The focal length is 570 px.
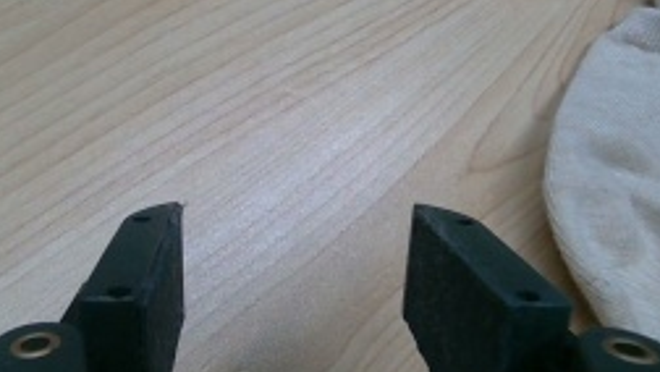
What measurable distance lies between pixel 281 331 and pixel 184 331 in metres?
0.02

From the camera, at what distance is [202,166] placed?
0.500 ft

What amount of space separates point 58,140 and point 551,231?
0.441 ft

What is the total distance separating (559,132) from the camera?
16.5cm

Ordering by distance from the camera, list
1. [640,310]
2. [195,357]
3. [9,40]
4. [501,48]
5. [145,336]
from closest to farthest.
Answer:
[145,336] → [195,357] → [640,310] → [9,40] → [501,48]

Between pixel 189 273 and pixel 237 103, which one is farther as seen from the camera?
pixel 237 103

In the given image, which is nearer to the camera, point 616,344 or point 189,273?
point 616,344

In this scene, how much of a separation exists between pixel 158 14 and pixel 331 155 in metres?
0.08

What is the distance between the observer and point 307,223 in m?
0.15

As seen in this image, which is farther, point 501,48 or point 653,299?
point 501,48

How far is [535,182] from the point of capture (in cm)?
16.7

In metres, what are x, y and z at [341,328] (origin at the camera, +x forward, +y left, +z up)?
(0.133, -0.002, -0.033)

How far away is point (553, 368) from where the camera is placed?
0.245 ft

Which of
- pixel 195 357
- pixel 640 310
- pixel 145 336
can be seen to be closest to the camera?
pixel 145 336

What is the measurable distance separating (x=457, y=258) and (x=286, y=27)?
0.404 ft

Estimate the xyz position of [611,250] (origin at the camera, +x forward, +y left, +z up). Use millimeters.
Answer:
(155, -70, -17)

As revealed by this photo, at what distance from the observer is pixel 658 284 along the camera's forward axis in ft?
0.50

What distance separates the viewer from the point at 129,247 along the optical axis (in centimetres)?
8.2

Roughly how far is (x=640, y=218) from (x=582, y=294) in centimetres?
3.1

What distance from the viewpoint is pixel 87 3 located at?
0.597 ft

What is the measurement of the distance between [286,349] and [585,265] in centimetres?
7.4

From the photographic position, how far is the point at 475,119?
17.6 centimetres

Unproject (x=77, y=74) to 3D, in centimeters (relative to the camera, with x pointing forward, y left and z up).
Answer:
(16.4, 7.7, 3.4)
